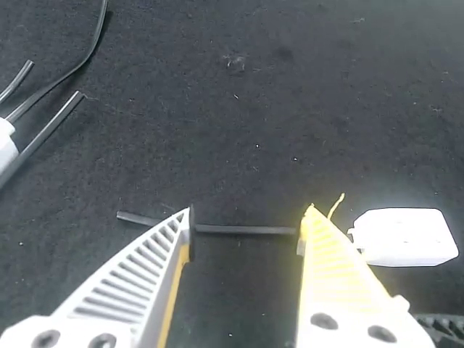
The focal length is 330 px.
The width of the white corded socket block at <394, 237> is 3.3cm.
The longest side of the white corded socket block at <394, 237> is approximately 5.7cm.
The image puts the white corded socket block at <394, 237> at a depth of 18.4cm.
